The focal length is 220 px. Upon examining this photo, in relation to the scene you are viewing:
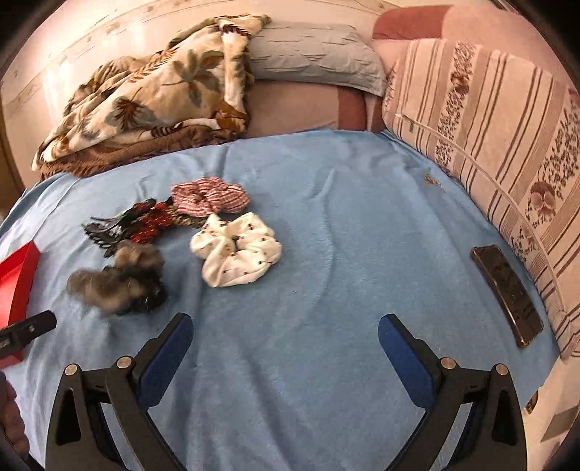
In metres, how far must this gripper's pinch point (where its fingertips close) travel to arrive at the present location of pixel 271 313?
0.07

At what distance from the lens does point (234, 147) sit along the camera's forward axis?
0.45 meters

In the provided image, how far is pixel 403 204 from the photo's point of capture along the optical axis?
303mm

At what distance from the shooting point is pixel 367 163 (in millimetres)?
394

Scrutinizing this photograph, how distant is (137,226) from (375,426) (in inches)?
12.41

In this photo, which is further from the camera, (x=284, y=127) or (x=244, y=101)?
(x=284, y=127)

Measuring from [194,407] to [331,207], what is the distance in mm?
277

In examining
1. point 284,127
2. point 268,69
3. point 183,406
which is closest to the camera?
point 183,406

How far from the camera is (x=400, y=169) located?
0.38 metres

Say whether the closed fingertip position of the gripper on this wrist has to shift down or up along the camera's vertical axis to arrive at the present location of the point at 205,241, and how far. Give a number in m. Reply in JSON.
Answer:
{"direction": "up", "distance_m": 0.045}

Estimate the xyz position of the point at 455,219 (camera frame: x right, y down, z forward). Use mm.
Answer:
(279, -51, 286)

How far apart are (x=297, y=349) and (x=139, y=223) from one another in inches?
9.06

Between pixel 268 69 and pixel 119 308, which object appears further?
pixel 268 69

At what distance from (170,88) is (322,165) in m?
0.39

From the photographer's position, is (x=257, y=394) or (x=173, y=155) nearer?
(x=257, y=394)

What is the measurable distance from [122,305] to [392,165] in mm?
485

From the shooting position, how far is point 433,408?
0.04 metres

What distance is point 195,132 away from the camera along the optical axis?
1.501ft

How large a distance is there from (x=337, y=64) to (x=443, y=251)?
50.2 cm

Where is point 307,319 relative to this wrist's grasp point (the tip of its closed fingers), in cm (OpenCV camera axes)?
(1.7, 2.3, 5.6)

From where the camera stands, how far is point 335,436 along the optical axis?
0.378ft

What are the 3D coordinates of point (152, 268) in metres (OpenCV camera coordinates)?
(-0.121, 0.016, 0.175)

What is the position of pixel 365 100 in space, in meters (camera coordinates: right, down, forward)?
(0.237, -0.449, 0.525)

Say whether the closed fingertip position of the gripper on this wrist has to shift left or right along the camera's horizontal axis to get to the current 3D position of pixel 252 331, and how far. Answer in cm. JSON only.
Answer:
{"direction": "left", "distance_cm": 3.0}

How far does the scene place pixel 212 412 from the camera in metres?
0.13

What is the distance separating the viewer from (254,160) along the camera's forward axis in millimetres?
395

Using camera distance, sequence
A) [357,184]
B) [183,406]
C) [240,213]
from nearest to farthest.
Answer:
[183,406] → [240,213] → [357,184]
